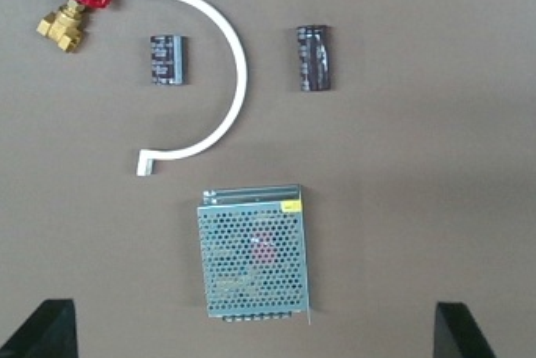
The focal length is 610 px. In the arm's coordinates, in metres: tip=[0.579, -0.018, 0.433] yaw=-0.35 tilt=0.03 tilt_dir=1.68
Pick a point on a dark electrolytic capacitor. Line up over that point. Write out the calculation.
Dark electrolytic capacitor: at (314, 55)
Where the gripper would land: (289, 140)
Offset right in the image: about 0.025 m
Offset up in the image: about 0.083 m
Image right, in the arm's axes = (cos(yaw), sin(yaw)) = (cos(-0.35), sin(-0.35)) = (0.939, -0.343)
Image up, in the arm's axes = (-sin(yaw), cos(yaw)) = (0.343, 0.939)
Move = offset right * image right + offset up * image up = 0.025 * (0.939, -0.343) + 0.083 * (0.343, 0.939) = (0.052, 0.069) m
Target = tip + move = (0.579, -0.018) + (0.052, 0.069) = (0.631, 0.051) m
Length of the move = sqrt(0.052^2 + 0.069^2) = 0.086 m
Lined up already (within 0.02 m)? 0.086 >= 0.02, so no
